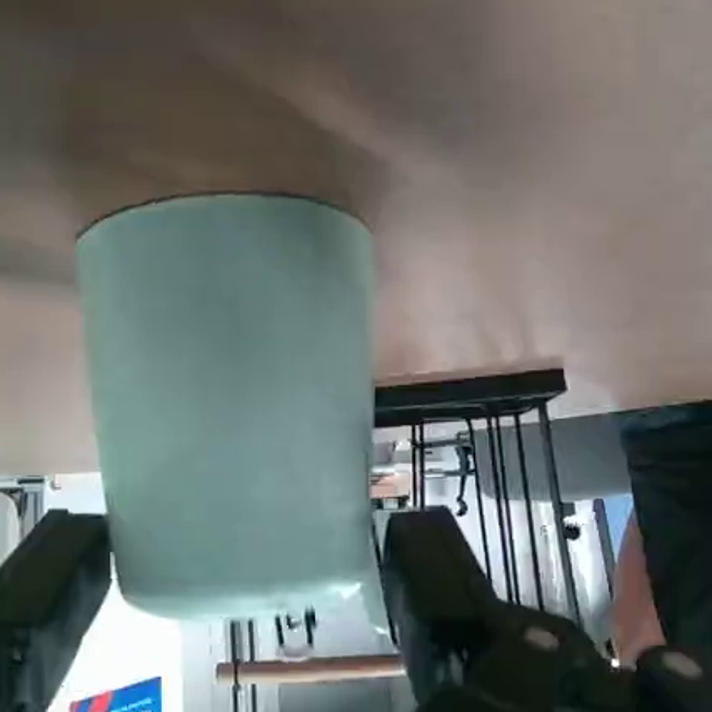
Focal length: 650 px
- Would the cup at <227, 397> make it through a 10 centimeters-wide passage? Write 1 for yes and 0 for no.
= 1
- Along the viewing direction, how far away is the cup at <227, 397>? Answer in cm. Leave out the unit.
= 12.6
